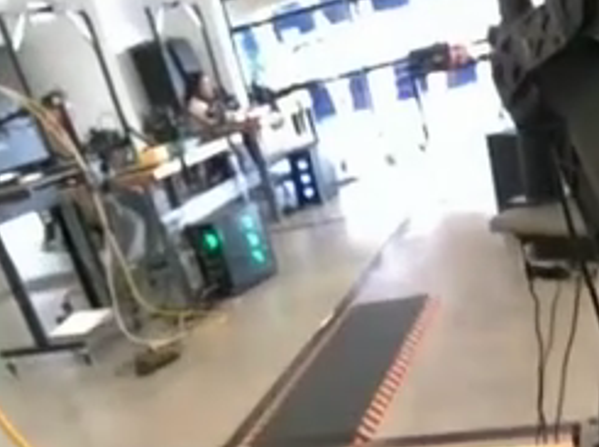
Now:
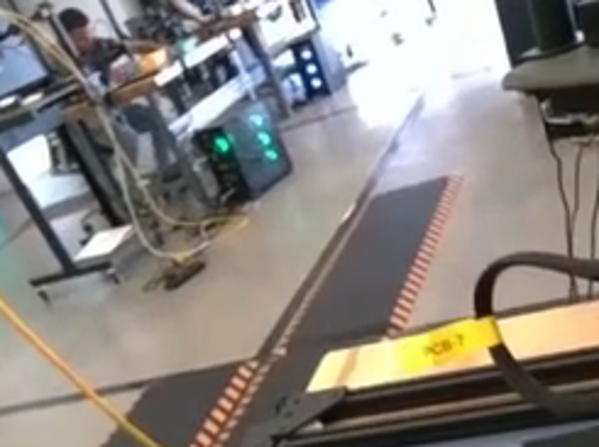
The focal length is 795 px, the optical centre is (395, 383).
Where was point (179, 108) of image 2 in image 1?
[173, 202]
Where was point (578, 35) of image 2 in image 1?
[565, 189]
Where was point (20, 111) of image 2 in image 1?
[17, 187]
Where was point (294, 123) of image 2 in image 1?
[283, 227]
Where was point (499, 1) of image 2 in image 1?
[491, 138]
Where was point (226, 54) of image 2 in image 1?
[225, 157]
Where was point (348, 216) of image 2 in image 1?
[326, 323]
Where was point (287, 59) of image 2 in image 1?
[283, 167]
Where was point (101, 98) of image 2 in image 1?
[98, 185]
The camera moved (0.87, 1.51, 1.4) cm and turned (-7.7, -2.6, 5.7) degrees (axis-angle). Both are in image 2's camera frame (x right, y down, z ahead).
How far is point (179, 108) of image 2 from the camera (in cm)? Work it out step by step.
In image 1: (173, 202)
Lens distortion: small
With the camera's turn undone = (173, 202) rotated by (7.7, 2.6, -5.7) degrees = (181, 111)
Shift in y = 111 - 108 = 3 px, too small to triangulate
Depth ≈ 465.2 cm
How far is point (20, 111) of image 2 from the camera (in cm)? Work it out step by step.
In image 1: (17, 187)
Lens distortion: small
With the camera's turn undone = (17, 187) rotated by (7.7, 2.6, -5.7) degrees = (23, 113)
Shift in x = 23 - 20 = 3 px, too small to triangulate
Depth ≈ 383.5 cm
